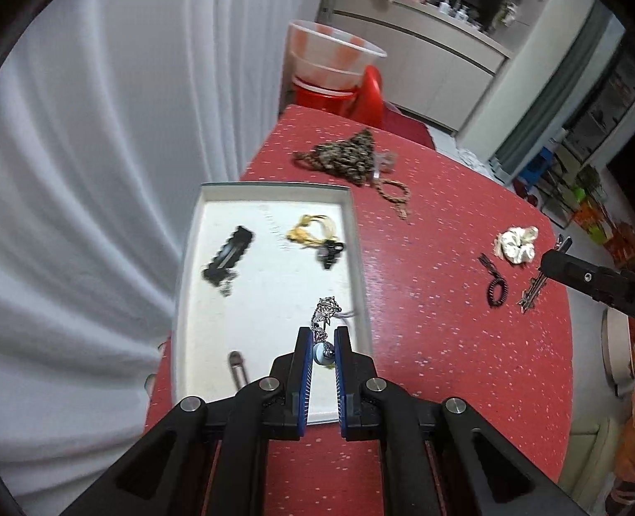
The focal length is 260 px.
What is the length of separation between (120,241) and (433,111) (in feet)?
6.25

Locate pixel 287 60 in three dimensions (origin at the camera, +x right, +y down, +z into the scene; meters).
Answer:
(-0.149, -0.936, 0.942)

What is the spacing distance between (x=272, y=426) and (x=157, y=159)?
49.8 centimetres

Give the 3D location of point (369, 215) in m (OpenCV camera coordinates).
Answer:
(0.078, -0.064, 0.378)

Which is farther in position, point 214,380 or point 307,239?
point 307,239

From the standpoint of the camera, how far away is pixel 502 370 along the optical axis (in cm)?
29.5

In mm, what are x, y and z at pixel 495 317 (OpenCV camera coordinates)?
(289, 94, 335)

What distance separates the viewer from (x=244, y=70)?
0.56 meters

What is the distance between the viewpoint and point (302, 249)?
328 millimetres

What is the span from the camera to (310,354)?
101mm

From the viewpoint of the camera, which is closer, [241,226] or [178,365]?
[178,365]

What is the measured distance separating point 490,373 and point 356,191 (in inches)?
13.97

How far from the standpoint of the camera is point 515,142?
4.036 ft

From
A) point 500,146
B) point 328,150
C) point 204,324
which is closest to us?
point 204,324

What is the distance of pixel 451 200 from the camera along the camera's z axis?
43.3 cm

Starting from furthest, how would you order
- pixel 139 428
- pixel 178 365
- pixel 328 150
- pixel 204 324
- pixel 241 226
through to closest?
pixel 139 428 > pixel 328 150 > pixel 241 226 > pixel 204 324 > pixel 178 365

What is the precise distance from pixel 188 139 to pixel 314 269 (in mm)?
399

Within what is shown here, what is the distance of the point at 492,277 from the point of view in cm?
36.9

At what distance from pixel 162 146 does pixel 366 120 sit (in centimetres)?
65.5

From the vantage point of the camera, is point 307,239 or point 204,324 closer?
point 204,324

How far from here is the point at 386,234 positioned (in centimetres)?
36.7

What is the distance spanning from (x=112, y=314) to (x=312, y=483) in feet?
1.62

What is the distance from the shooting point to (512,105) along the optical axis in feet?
3.48
